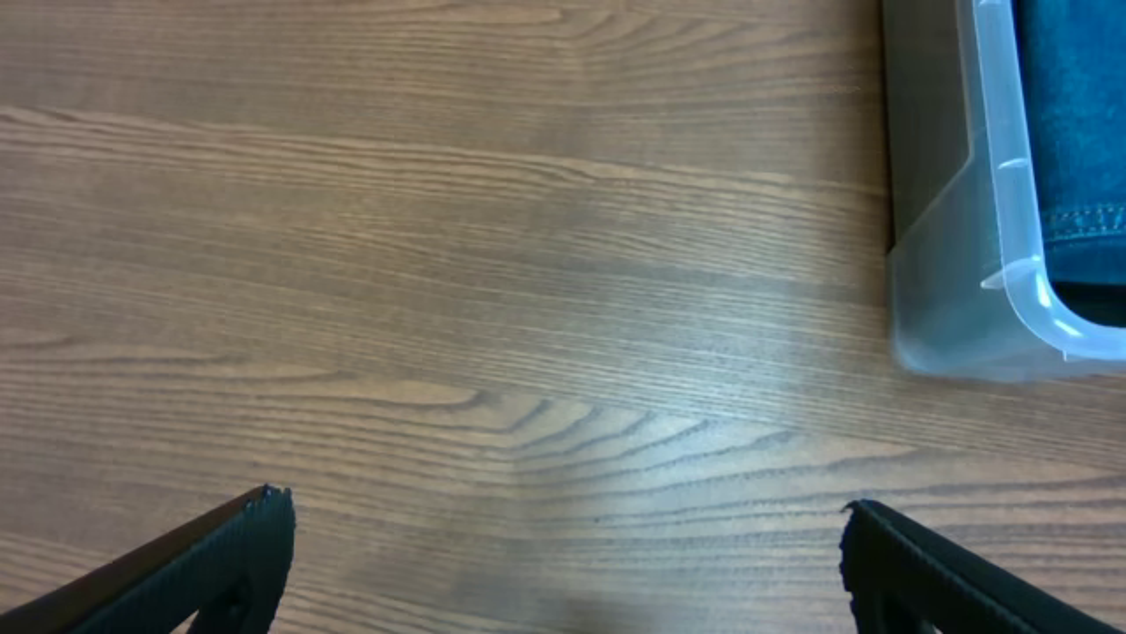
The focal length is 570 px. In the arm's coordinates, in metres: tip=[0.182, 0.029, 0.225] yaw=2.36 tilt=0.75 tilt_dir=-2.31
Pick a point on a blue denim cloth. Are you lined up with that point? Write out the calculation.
Blue denim cloth: at (1074, 29)
Going straight down, the gripper lands at: (579, 498)
Offset right in the image: about 0.209 m
Offset up in the image: about 0.190 m
Image right, in the arm's axes = (cos(yaw), sin(yaw)) = (cos(2.36), sin(2.36)) = (-0.710, 0.704)
Image up, in the arm's axes = (-sin(yaw), cos(yaw)) = (-0.704, -0.710)
Move = offset right * image right + offset up * image up = 0.209 * (-0.710, 0.704) + 0.190 * (-0.704, -0.710) = (-0.282, 0.012) m
Target = tip + move = (0.182, 0.029) + (-0.282, 0.012) = (-0.100, 0.041) m
Distance to move = sqrt((-0.282)^2 + 0.012^2) = 0.282 m
Lined up (within 0.02 m)? 0.282 >= 0.02, so no
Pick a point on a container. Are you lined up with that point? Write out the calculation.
Container: at (982, 323)
Going straight down, the gripper lands at: (579, 498)
Offset right in the image: about 0.178 m
Offset up in the image: about 0.076 m
Image right, in the arm's axes = (cos(yaw), sin(yaw)) = (cos(2.36), sin(2.36)) = (-0.710, 0.704)
Image up, in the arm's axes = (-sin(yaw), cos(yaw)) = (-0.704, -0.710)
Move = offset right * image right + offset up * image up = 0.178 * (-0.710, 0.704) + 0.076 * (-0.704, -0.710) = (-0.180, 0.071) m
Target = tip + move = (0.182, 0.029) + (-0.180, 0.071) = (0.002, 0.100) m
Distance to move = sqrt((-0.180)^2 + 0.071^2) = 0.193 m
Lined up (within 0.02 m)? 0.193 >= 0.02, so no
